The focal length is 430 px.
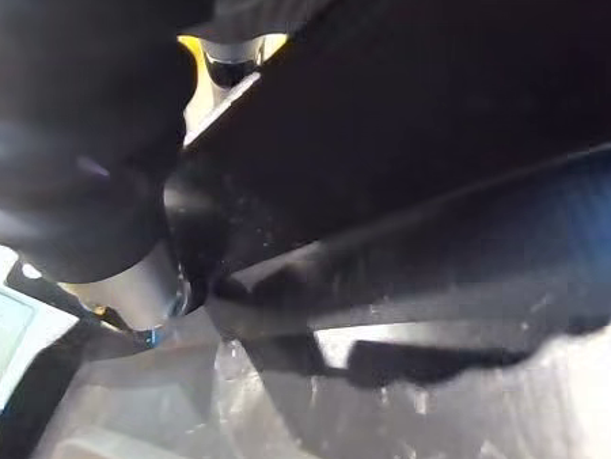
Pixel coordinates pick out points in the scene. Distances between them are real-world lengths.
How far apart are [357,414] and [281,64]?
0.273 feet

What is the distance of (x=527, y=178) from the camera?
99mm

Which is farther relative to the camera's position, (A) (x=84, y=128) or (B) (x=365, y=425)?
(B) (x=365, y=425)

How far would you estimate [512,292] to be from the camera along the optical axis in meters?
0.096

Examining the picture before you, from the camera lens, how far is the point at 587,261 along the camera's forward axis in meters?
0.089

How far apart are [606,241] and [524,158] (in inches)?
0.91

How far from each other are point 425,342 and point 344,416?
28 mm

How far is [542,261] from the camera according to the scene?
94 millimetres

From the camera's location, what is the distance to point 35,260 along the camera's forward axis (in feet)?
0.260

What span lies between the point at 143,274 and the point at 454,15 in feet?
0.267

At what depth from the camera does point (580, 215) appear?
0.091 m

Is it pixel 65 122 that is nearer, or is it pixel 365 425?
pixel 65 122

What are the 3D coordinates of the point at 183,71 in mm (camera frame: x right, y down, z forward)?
(-19, -25, 67)

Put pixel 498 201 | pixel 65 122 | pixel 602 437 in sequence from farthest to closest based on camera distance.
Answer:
pixel 498 201 > pixel 602 437 > pixel 65 122

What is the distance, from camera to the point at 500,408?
0.089 m

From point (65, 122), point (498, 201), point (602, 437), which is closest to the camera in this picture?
point (65, 122)

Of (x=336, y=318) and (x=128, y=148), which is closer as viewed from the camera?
(x=128, y=148)

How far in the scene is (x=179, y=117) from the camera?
73 mm

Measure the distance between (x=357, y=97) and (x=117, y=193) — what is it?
0.052 metres

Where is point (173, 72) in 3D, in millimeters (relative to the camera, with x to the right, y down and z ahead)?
(-20, -24, 65)

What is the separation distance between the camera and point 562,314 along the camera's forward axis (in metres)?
0.088

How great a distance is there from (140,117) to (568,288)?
8.7 centimetres

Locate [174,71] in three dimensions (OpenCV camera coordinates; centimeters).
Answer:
(-2.0, -2.4, 6.5)
